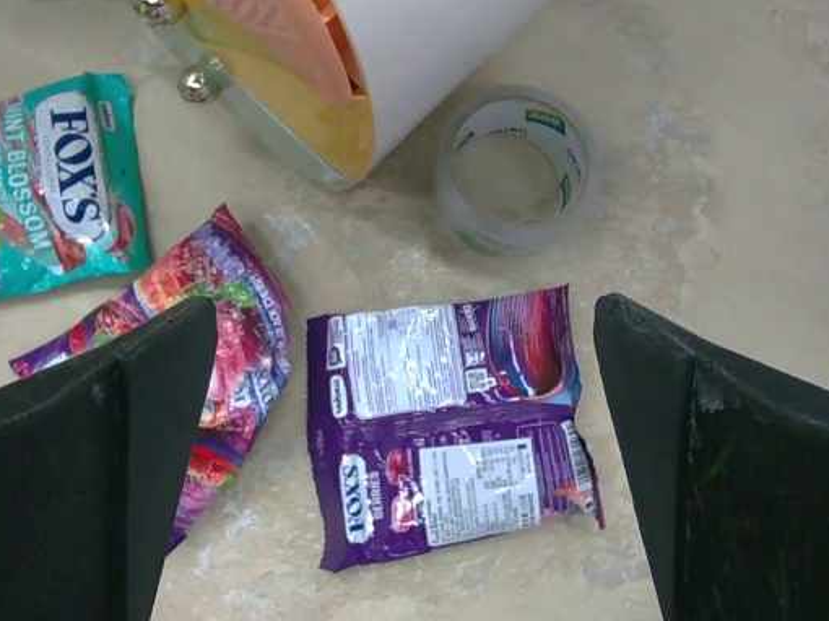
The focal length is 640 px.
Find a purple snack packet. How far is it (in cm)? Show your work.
Pixel: (447, 442)
Edges: (310, 447), (576, 404)
Span in the image = sqrt((576 - 310)^2 + (447 - 404)^2) = 269 px
True span: about 14.8 cm
Distance = focal length * true span / span in the image = 640 * 14.8 / 269 = 35.2 cm
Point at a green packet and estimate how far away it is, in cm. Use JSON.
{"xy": [13, 197], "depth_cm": 34.9}
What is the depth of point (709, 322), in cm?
39.5
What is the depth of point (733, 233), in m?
0.412
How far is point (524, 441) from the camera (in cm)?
33.5
